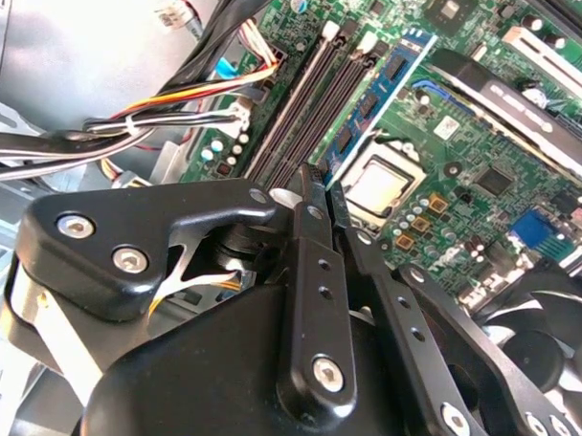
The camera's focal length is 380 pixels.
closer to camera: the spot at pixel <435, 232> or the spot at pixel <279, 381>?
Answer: In the depth comparison of the spot at pixel <435, 232> and the spot at pixel <279, 381>, the closer one is the spot at pixel <279, 381>.
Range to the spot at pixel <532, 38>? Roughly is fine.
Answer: The distance between the lens and the spot at pixel <532, 38> is 20 cm.
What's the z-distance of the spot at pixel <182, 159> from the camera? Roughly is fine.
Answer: The spot at pixel <182, 159> appears at a camera distance of 27 cm.
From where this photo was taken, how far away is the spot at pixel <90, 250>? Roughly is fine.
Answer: The camera sees the spot at pixel <90, 250> at a depth of 7 cm.
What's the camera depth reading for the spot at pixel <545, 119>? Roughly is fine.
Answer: Seen from the camera, the spot at pixel <545, 119> lies at a depth of 17 cm.
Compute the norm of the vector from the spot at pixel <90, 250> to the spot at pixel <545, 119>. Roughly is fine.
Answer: The actual distance between the spot at pixel <90, 250> and the spot at pixel <545, 119> is close to 19 cm.
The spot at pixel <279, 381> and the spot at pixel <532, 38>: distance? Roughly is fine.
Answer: Measured in 3D, the distance from the spot at pixel <279, 381> to the spot at pixel <532, 38> is 23 cm.
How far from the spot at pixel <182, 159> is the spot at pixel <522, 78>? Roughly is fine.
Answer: Taking depth into account, the spot at pixel <522, 78> and the spot at pixel <182, 159> are 22 cm apart.
